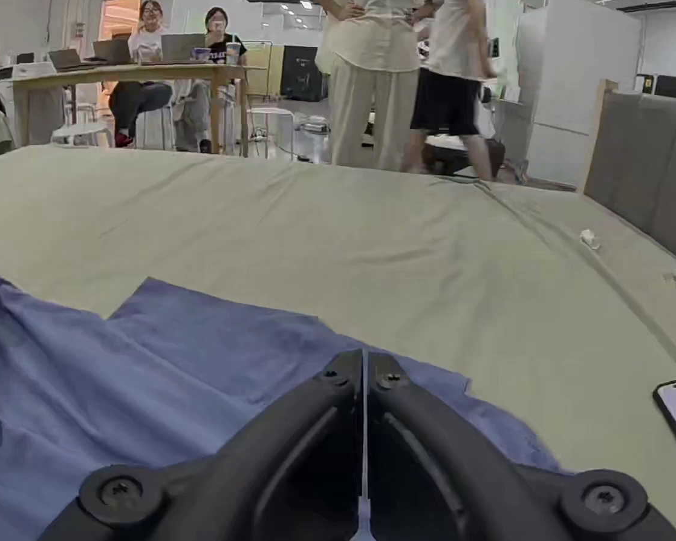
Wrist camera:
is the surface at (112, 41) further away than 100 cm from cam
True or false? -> true
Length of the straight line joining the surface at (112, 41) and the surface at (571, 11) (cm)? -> 347.6 cm
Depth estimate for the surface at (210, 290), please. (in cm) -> 38.7 cm
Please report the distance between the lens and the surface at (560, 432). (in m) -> 0.239 m
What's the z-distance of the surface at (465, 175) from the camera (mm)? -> 2608 mm
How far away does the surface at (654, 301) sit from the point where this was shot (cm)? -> 38.2 cm
